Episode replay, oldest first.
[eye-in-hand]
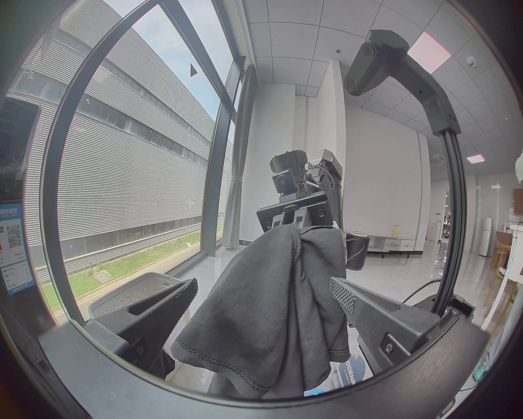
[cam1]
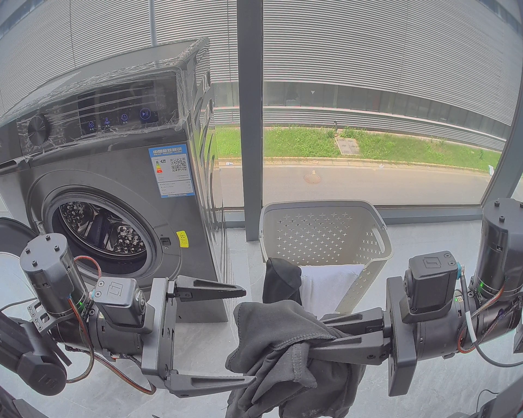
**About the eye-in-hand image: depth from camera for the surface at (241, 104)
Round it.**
about 1.7 m

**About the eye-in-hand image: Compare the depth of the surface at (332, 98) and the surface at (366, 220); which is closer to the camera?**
the surface at (332, 98)

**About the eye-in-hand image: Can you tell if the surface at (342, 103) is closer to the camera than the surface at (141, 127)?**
no

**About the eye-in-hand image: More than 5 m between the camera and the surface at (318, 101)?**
no

